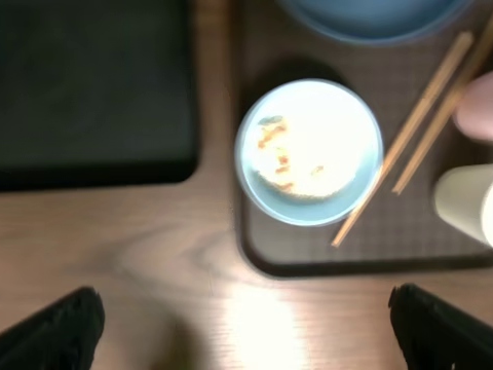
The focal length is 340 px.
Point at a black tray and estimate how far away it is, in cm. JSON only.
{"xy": [46, 93], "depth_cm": 30.5}
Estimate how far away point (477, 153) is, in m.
0.332
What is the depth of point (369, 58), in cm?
31.7
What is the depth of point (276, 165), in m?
0.312
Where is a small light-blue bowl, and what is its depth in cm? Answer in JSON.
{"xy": [309, 152], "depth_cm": 31.0}
